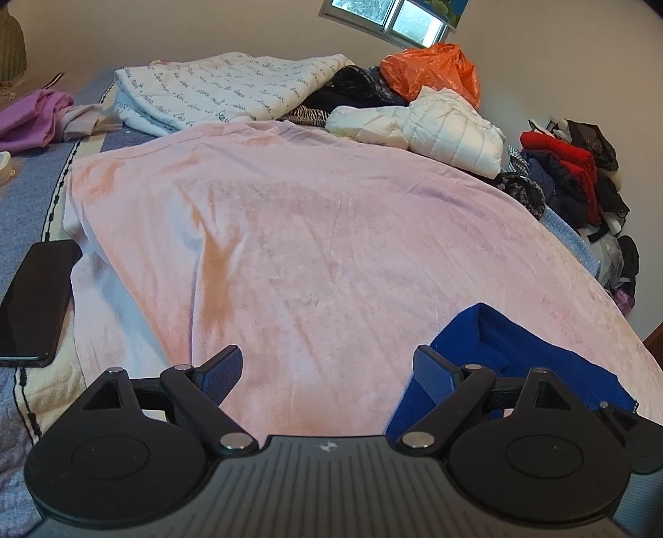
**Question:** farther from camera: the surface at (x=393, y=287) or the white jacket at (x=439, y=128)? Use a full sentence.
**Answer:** As for the surface at (x=393, y=287) and the white jacket at (x=439, y=128), the farther away is the white jacket at (x=439, y=128).

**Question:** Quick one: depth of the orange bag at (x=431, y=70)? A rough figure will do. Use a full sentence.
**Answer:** From where the picture was taken, the orange bag at (x=431, y=70) is about 816 millimeters away.

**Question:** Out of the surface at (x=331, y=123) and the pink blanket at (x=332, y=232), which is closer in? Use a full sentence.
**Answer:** From the camera's viewpoint, the closer of the surface at (x=331, y=123) and the pink blanket at (x=332, y=232) is the pink blanket at (x=332, y=232).

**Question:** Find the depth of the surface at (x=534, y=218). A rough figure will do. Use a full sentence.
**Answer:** Looking through the camera, the surface at (x=534, y=218) is about 671 millimeters away.

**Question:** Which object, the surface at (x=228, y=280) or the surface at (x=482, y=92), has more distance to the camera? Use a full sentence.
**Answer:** Of the surface at (x=228, y=280) and the surface at (x=482, y=92), the one sitting further away is the surface at (x=482, y=92).

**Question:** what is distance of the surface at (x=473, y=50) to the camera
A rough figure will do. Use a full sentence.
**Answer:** The camera sees the surface at (x=473, y=50) at a depth of 2038 millimeters.

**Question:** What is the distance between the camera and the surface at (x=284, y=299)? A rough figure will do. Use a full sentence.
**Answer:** Looking through the camera, the surface at (x=284, y=299) is about 242 millimeters away.

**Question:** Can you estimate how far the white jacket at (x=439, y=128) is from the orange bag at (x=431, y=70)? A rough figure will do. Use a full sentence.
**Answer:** As the crow flies, the orange bag at (x=431, y=70) to the white jacket at (x=439, y=128) is 337 millimeters.

